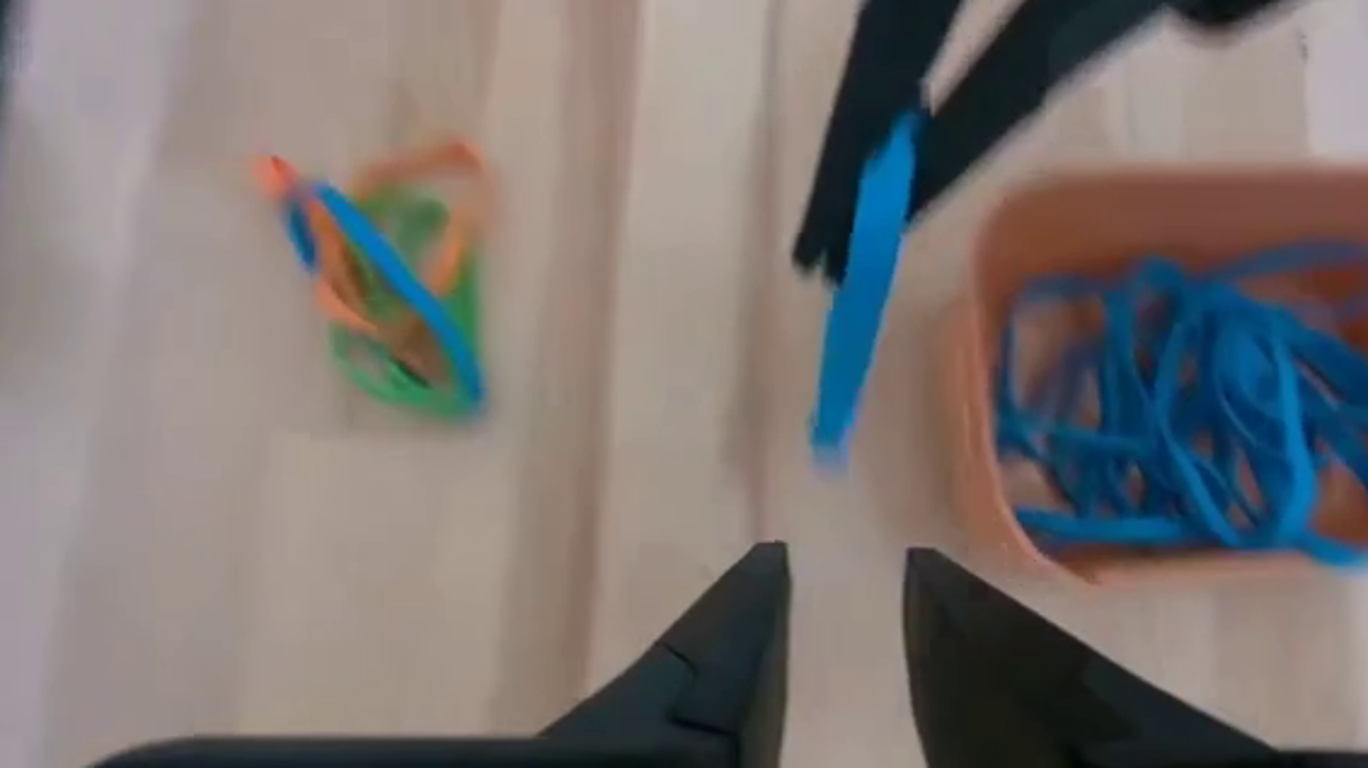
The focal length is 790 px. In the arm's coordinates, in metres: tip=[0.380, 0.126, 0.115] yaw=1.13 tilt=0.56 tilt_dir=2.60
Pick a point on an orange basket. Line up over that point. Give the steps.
Orange basket: pixel (1197, 216)
Spot straight below the gripper: (791, 585)
Offset right in the image ≈ 0.111 m
Offset up in the image ≈ 0.101 m
Image right, in the arm's axes = (cos(yaw), sin(yaw)) = (cos(1.13), sin(1.13)) = (0.427, 0.904)
Image up, in the arm's axes = (-sin(yaw), cos(yaw)) = (-0.904, 0.427)
Move = offset right × image right + offset up × image up = 0.111 × (0.427, 0.904) + 0.101 × (-0.904, 0.427) = (-0.044, 0.143) m
New position = tip + move = (0.380, 0.126) + (-0.044, 0.143) = (0.336, 0.269) m
Length of the move = √((-0.044)² + 0.143²) = 0.150 m
Lined up already (within 0.02 m)? 0.150 ≥ 0.02, so no
